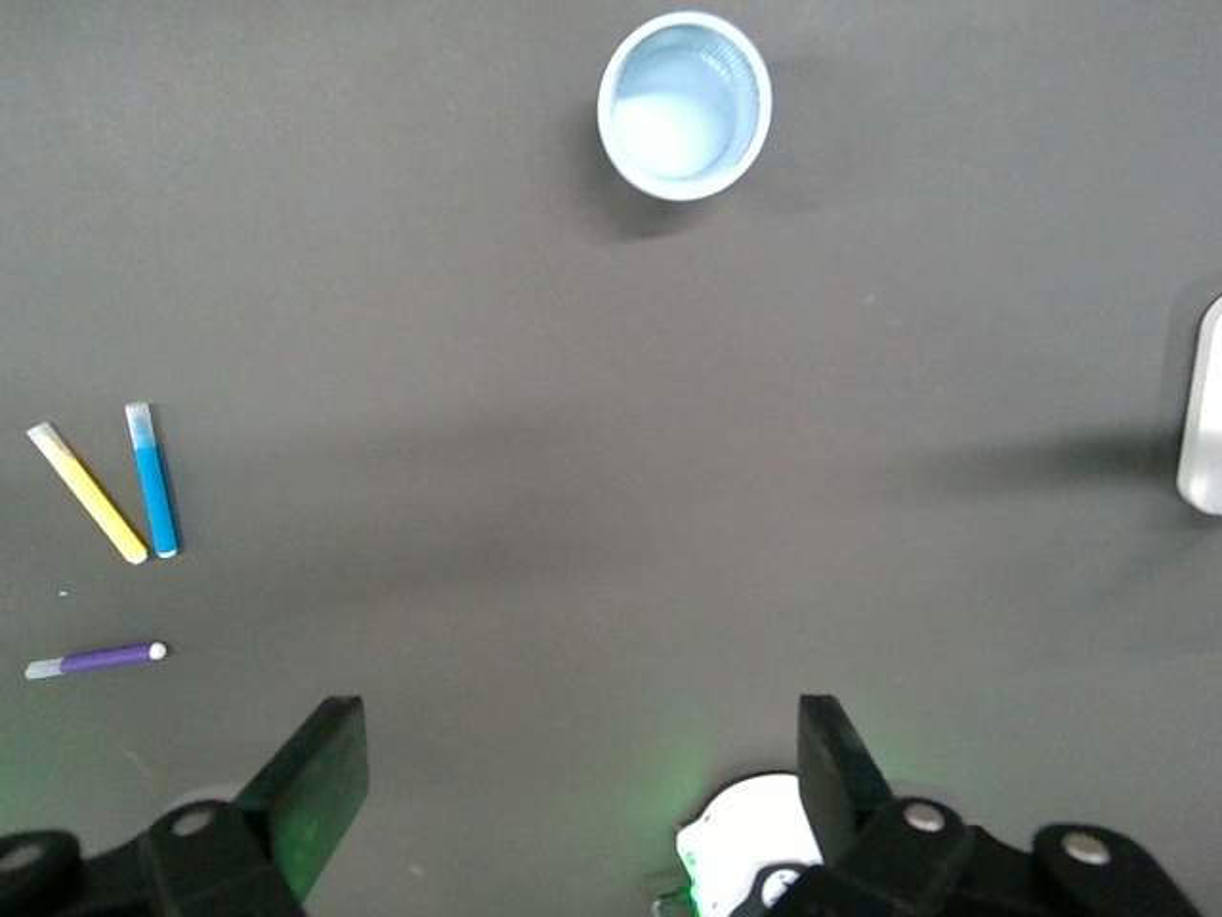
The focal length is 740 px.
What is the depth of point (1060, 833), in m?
0.10
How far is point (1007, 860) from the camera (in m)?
0.10
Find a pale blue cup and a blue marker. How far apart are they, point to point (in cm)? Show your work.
Pale blue cup: at (686, 107), depth ~ 46.9 cm
Blue marker: at (151, 480), depth ~ 58.4 cm
Gap across the image ~ 48.0 cm
Depth gap = 58.4 - 46.9 = 11.5 cm
Total distance = sqrt(gap across the image**2 + depth gap**2) = sqrt(48.0**2 + 11.5**2) = 49.4 cm
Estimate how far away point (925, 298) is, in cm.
51.1
